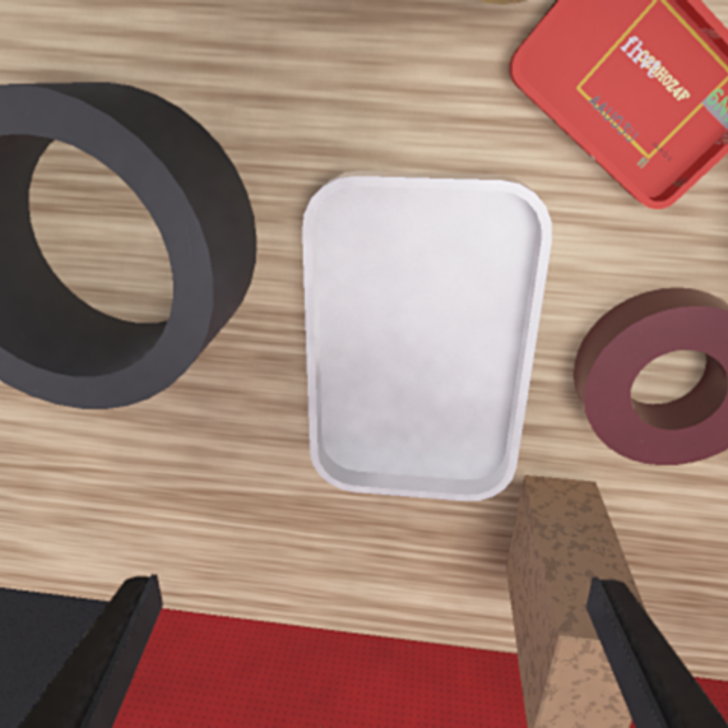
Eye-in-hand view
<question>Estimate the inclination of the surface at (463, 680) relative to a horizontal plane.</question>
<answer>~90°</answer>
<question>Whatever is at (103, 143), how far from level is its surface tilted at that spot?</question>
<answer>~0°</answer>
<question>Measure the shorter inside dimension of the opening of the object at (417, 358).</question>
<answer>~3 in</answer>
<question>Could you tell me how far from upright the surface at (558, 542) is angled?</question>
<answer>~0°</answer>
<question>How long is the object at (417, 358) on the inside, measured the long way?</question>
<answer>~5 in</answer>
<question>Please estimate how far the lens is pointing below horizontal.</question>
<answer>~63°</answer>
